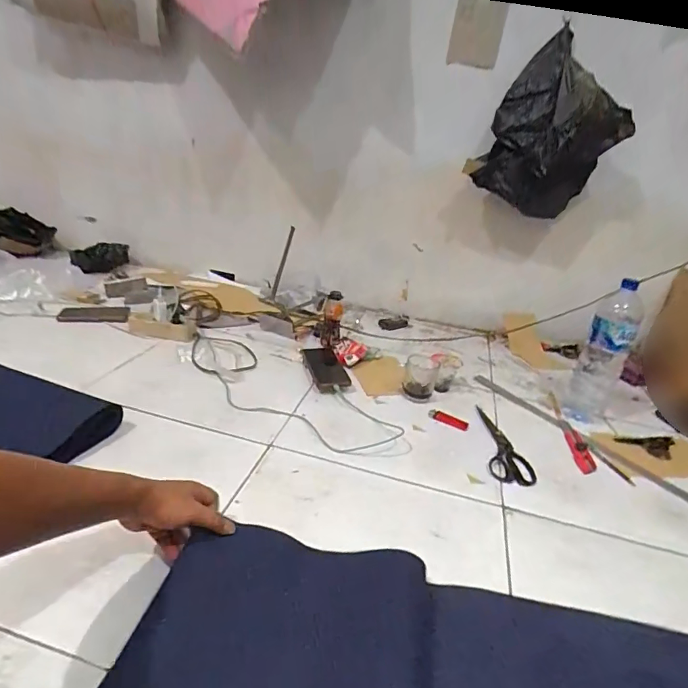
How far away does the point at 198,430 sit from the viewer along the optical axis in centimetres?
84.5

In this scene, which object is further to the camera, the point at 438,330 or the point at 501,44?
the point at 438,330

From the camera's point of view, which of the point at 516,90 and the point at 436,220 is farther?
the point at 436,220

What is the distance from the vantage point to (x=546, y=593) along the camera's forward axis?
1.956 feet

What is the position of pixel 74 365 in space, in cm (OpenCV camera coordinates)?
(-66.2, 5.4, 113.6)

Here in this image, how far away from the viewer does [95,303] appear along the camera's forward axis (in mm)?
1306

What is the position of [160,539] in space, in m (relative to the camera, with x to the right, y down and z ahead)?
(-0.234, 0.250, 0.591)

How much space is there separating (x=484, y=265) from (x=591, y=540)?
914 millimetres

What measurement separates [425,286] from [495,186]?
0.383 m

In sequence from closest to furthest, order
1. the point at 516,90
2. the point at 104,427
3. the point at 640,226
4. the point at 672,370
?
the point at 104,427
the point at 516,90
the point at 640,226
the point at 672,370

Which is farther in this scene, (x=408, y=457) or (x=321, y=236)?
(x=321, y=236)

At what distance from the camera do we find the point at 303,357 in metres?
1.135

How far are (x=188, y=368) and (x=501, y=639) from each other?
0.780 meters

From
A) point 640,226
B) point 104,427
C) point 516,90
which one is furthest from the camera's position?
point 640,226

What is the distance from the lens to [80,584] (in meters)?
0.537

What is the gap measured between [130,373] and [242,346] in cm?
27.0

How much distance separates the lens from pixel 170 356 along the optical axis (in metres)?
1.072

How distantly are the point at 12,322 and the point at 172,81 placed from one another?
2.673ft

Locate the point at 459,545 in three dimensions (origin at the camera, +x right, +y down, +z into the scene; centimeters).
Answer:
(16.1, 28.2, 64.7)

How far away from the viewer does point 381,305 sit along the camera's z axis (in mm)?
1565

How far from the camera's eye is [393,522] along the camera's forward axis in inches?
26.49

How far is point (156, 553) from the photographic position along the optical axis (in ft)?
1.874

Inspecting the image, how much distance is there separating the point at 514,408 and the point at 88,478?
0.868 m
